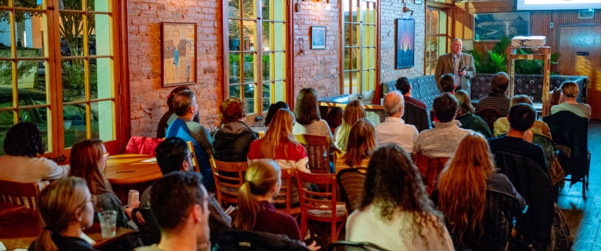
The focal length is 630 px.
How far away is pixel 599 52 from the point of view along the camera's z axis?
13672 millimetres

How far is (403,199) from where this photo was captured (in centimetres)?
277

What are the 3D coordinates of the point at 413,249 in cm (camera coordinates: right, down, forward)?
(50, 54, 275)

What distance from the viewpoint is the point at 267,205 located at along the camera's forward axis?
303 centimetres

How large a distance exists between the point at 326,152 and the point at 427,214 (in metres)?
2.48

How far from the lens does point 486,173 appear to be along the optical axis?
3.52m

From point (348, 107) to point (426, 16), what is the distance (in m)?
9.52

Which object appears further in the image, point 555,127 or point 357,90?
point 357,90

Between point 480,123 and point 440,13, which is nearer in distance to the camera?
point 480,123

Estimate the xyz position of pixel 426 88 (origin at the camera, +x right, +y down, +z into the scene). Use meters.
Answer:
(2.62, -0.78, 13.00)

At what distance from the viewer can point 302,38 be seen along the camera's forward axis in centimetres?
946

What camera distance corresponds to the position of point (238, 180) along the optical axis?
4938mm

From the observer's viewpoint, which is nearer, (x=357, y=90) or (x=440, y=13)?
(x=357, y=90)

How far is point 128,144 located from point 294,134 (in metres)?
1.93

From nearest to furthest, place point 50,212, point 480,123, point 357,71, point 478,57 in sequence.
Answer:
point 50,212 < point 480,123 < point 357,71 < point 478,57

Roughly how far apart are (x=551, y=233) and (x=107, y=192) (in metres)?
3.01

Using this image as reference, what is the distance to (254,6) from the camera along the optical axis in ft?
27.7

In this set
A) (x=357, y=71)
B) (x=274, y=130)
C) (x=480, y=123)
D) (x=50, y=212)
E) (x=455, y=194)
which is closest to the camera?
(x=50, y=212)

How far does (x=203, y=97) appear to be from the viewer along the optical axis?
7.53 m

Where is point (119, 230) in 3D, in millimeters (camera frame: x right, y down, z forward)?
(-994, 576, 3430)

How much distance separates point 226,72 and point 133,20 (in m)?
1.72

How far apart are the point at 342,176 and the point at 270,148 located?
0.75 m

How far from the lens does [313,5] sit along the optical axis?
9.72m
